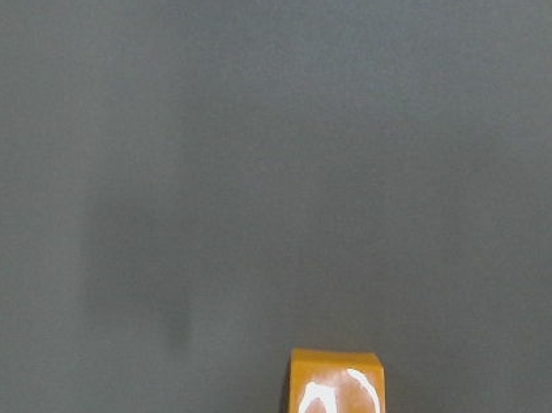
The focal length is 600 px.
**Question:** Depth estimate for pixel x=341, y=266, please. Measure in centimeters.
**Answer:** It's 22.4 centimeters away.

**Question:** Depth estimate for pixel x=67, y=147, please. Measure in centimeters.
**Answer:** It's 22.7 centimeters away.

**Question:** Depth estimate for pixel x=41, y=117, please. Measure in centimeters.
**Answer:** It's 22.7 centimeters away.

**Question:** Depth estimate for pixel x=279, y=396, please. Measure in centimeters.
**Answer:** It's 22.4 centimeters away.

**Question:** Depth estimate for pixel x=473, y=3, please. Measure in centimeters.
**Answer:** It's 22.4 centimeters away.

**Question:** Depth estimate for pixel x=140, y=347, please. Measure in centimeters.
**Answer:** It's 22.5 centimeters away.

